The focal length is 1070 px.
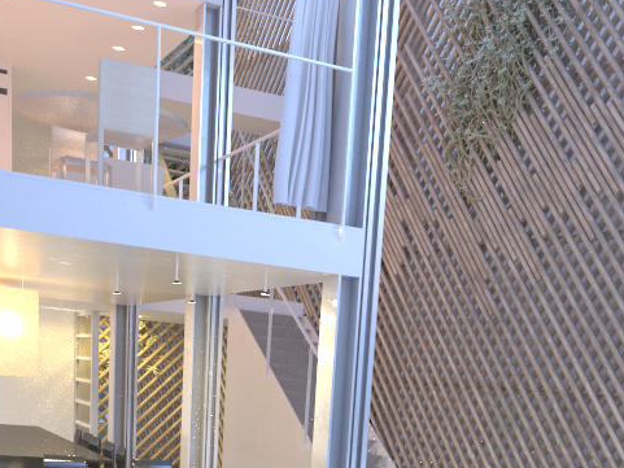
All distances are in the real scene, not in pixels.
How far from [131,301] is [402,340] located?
5.46 ft

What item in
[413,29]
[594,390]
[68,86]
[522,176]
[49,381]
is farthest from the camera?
[49,381]

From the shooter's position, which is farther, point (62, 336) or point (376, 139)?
point (62, 336)

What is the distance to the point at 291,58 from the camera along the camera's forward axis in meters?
4.11

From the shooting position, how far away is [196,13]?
19.7 feet

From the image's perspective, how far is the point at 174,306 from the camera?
7.75 m

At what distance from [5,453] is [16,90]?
10.8ft

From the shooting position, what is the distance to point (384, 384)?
23.0ft

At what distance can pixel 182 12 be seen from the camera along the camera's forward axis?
608 centimetres

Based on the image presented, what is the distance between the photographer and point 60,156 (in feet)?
15.7

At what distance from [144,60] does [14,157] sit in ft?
8.48

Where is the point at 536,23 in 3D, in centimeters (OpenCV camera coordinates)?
(117, -101, 617)

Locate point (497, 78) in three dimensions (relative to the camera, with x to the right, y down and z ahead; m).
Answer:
(1.01, -0.78, 6.39)

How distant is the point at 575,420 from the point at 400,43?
2994 millimetres

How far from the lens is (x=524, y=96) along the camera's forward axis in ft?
20.5

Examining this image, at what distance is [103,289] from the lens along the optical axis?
6.08 metres

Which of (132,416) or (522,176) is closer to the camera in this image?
(522,176)

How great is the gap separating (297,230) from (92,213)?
687mm

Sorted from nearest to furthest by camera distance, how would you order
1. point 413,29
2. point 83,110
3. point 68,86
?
point 83,110, point 413,29, point 68,86

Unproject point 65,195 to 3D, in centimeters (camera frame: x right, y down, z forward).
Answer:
(-76, -9, 368)

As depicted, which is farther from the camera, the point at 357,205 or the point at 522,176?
the point at 522,176

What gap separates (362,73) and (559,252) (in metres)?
1.94

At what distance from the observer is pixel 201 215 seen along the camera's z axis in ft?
12.6
